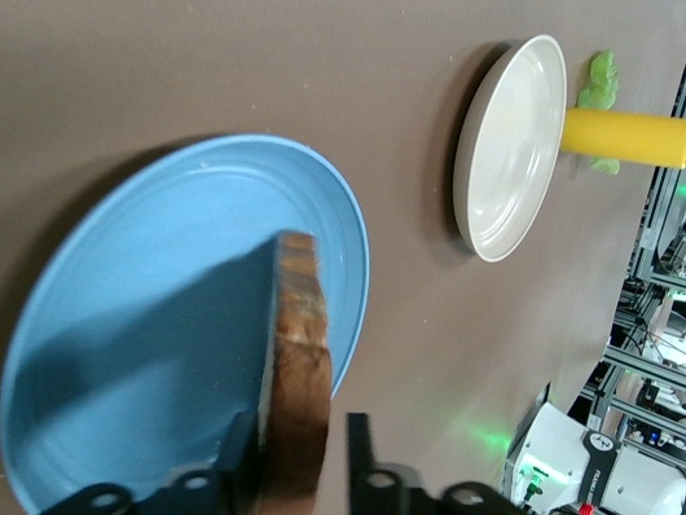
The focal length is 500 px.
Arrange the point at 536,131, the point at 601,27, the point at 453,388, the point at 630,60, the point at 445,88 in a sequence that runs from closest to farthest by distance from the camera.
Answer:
1. the point at 445,88
2. the point at 536,131
3. the point at 453,388
4. the point at 601,27
5. the point at 630,60

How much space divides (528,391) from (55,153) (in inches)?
33.83

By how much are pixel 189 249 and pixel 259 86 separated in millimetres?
83

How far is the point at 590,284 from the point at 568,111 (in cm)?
60.0

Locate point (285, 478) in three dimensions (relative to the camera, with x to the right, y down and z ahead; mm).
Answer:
(-17, 65, 147)

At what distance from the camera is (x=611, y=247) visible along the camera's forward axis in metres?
1.117

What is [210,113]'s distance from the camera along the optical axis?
0.713 ft

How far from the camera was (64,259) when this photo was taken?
172 millimetres

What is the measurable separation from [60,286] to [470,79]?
328 millimetres

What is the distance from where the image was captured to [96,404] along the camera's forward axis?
0.204m

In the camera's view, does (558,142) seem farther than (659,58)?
No

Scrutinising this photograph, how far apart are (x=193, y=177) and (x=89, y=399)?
0.100 meters

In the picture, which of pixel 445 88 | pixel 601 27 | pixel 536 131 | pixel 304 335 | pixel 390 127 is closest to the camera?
pixel 304 335

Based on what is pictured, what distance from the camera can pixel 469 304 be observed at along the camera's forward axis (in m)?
0.526

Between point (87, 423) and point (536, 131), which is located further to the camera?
point (536, 131)

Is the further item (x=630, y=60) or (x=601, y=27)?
(x=630, y=60)

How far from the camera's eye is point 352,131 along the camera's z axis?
0.297 m

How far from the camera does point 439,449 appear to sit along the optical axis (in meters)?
0.589

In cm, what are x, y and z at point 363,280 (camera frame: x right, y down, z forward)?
(1.2, 1.4, 30.3)

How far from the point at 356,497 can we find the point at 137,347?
136mm

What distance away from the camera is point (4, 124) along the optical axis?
159mm

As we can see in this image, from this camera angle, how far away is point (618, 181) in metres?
0.966

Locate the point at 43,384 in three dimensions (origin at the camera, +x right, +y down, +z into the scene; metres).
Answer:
(-0.111, 0.047, 0.183)
